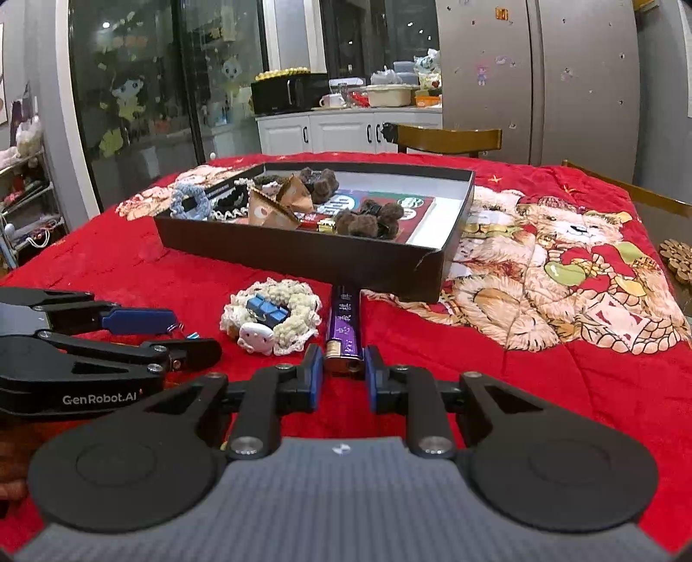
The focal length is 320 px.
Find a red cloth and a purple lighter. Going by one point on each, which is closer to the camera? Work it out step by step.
Red cloth: pixel (116, 258), depth: about 33.9 cm
Purple lighter: pixel (344, 356), depth: about 15.2 cm
Comparison: 15.2 < 33.9
Answer: purple lighter
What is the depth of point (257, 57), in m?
2.082
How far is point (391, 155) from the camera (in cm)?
61.1
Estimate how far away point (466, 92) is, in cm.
114.9
